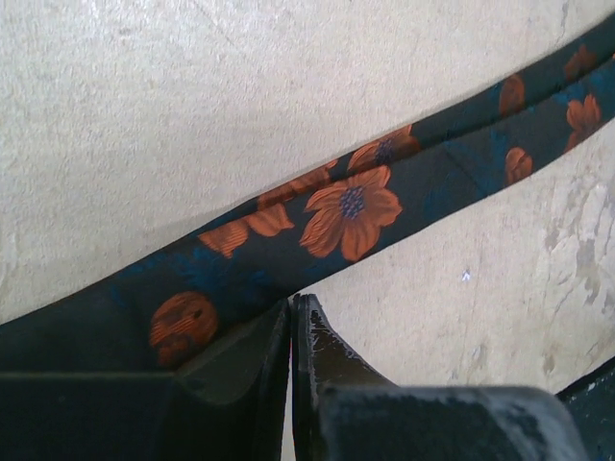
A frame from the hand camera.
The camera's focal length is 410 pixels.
Please estimate how far the surface at (206, 55) lies from the surface at (295, 324). 89 millimetres
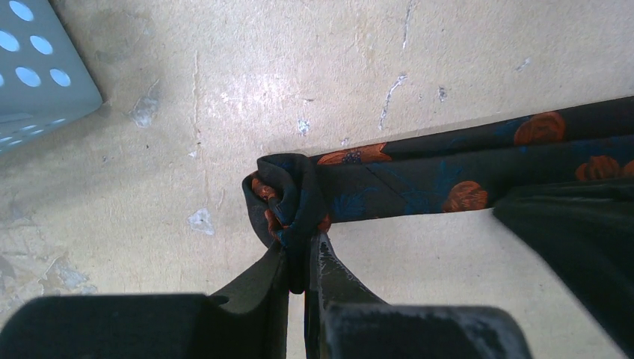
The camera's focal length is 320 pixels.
Please estimate how far the surface at (196, 275) lies from the surface at (555, 321). 222 millimetres
